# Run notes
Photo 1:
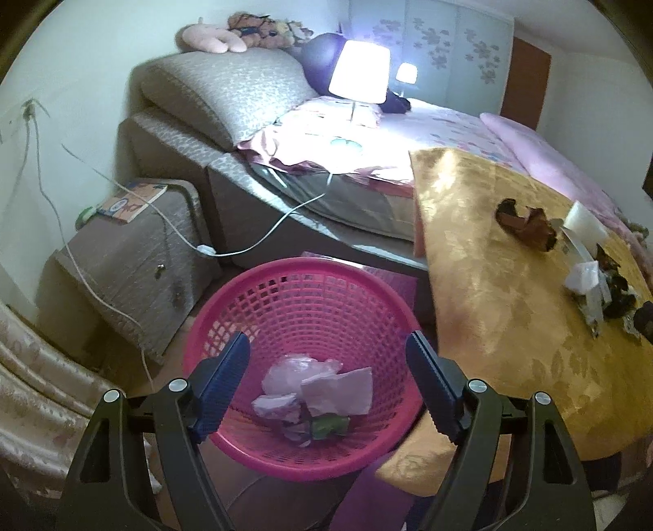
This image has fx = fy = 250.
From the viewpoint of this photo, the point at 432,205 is thirty-one centimetres away.
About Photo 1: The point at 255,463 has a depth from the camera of thirteen centimetres.
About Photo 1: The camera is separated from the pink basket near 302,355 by thirty-four centimetres.
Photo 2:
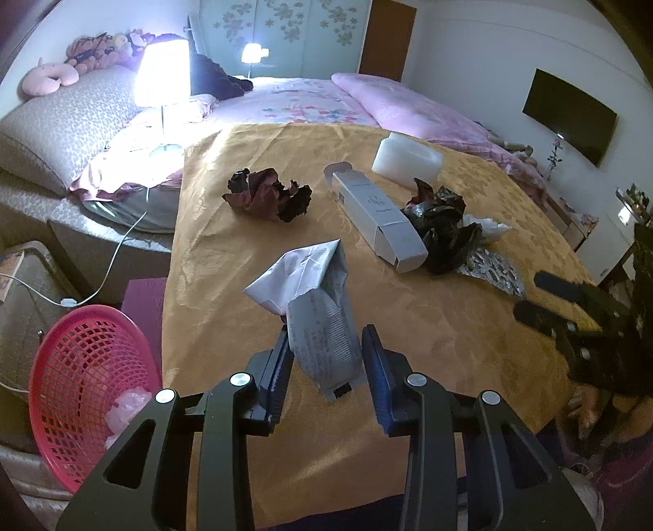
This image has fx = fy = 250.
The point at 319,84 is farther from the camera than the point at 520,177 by eighty-two centimetres.
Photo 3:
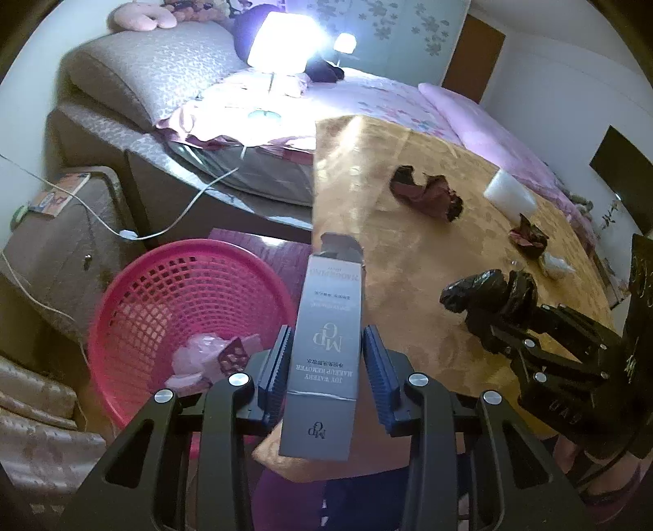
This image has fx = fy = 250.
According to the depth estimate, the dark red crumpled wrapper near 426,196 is twenty-two centimetres from the camera.
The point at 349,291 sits twelve centimetres from the camera.
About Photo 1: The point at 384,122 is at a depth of one hundred two centimetres.
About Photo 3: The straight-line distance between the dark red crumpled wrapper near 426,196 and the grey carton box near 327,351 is eighteen centimetres.
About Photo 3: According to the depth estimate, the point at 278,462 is thirteen centimetres from the camera.
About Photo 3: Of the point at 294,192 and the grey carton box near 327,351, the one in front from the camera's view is the grey carton box near 327,351.
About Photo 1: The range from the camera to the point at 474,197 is twenty-six centimetres.
